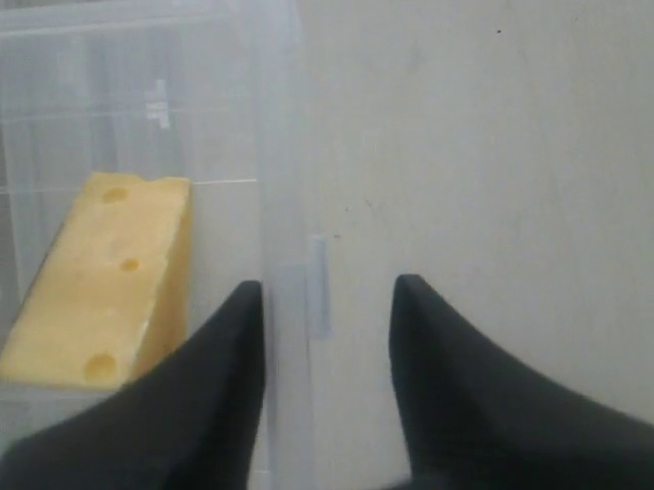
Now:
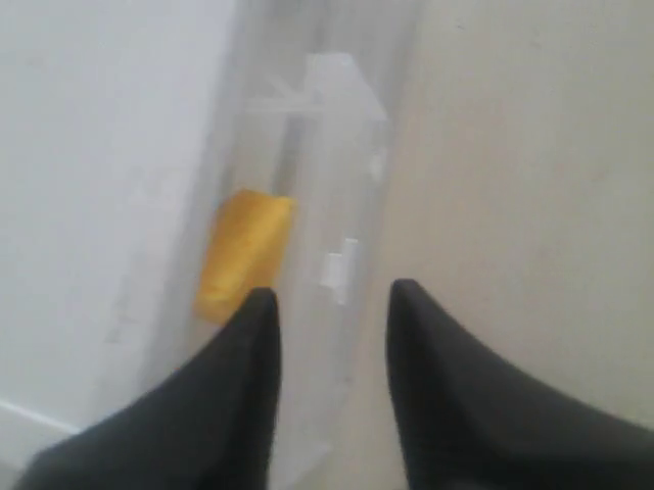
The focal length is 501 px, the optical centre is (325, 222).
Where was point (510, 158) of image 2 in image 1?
[320, 66]
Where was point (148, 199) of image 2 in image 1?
out of view
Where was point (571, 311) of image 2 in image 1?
[422, 221]
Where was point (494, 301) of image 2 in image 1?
[342, 233]
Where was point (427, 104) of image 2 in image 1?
[211, 20]
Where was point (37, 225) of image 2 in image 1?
out of view
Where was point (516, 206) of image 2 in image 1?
[340, 120]
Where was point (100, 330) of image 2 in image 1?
out of view
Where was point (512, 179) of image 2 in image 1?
[328, 89]
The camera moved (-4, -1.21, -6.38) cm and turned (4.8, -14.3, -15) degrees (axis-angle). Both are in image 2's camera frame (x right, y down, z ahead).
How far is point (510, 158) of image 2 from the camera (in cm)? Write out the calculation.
Match in image 1: (320, 66)
Lens distortion: small
Corrected for the turn = (320, 66) rotated by (-4.8, 14.3, 15) degrees = (481, 126)
Disparity in y = 126 − 158 = -32 px
Pixels from centre = 126 − 222 = -96 px
Depth = (focal length × move down − pixels from centre × move ahead) ÷ disparity = (501 × (-1.21) − (-96) × (-6.38)) ÷ (-32) = (-606.21 − 612.48) ÷ (-32) = -1218.69 ÷ (-32) = 38.1 cm
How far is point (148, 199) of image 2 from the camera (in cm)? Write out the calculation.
Match in image 1: out of view, so can't triangulate
Estimated depth ≈ 19.9 cm
